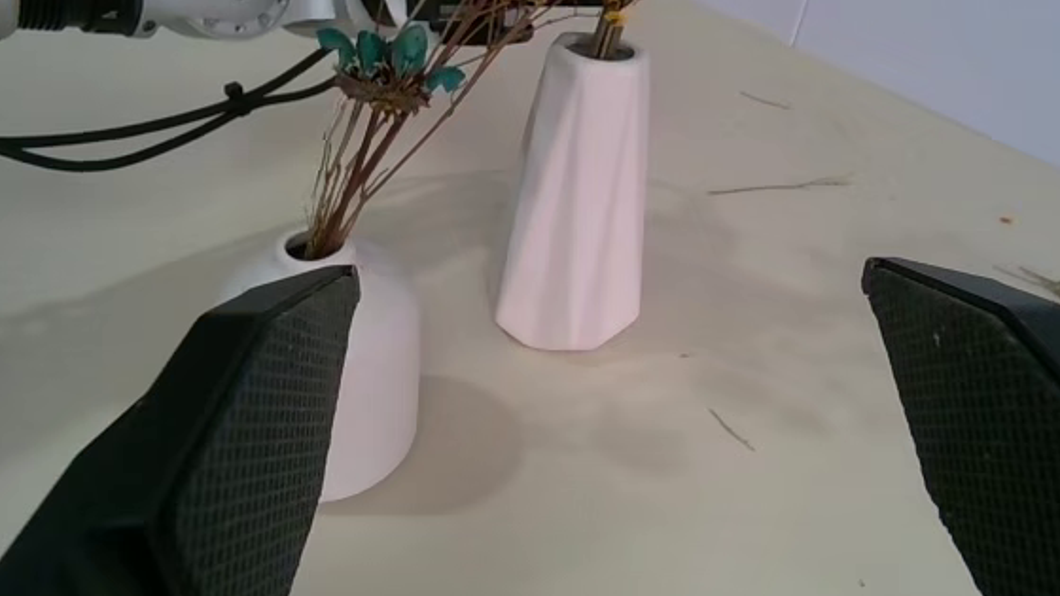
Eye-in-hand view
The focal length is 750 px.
Can I get the width of the tall faceted vase at pixel (570, 282)?
around 0.058 m

I'm curious how long the tall faceted vase at pixel (570, 282) is.
around 0.149 m

Checking: how far is the tall faceted vase at pixel (570, 282) from my camera right now?
around 0.345 m

